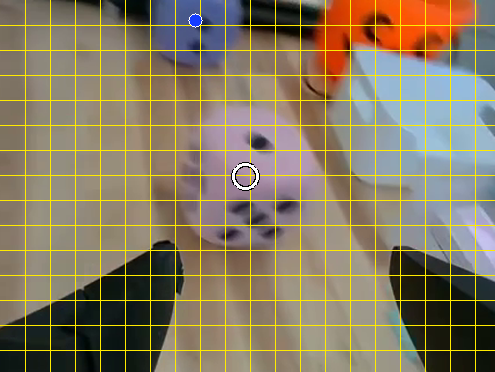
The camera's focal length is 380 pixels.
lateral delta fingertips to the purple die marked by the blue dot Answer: Maybe 7 centimeters to the left.
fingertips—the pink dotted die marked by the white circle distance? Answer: About 13 centimeters.
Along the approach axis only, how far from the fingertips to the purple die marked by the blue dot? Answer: The purple die marked by the blue dot: 33 centimeters.
